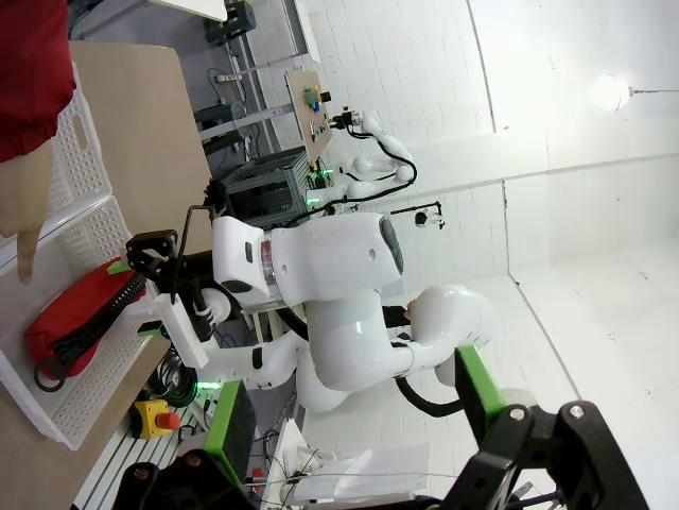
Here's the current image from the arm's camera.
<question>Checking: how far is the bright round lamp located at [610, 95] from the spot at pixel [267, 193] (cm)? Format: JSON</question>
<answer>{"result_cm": 315.4}</answer>
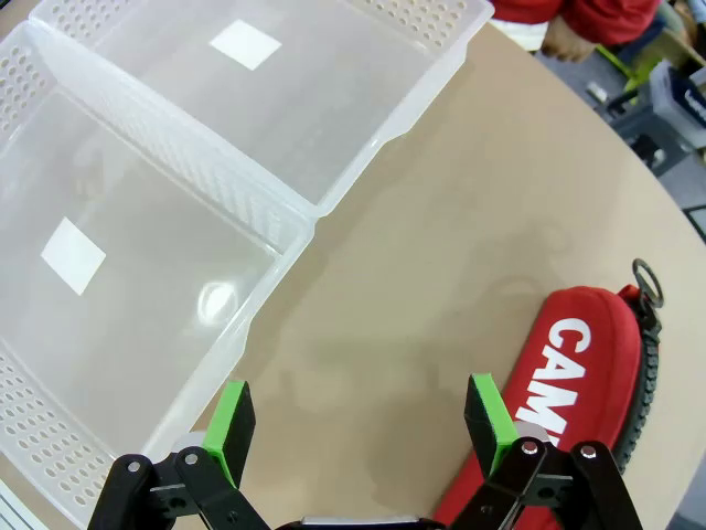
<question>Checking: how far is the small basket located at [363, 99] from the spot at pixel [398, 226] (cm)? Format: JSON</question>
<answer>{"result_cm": 10.2}</answer>
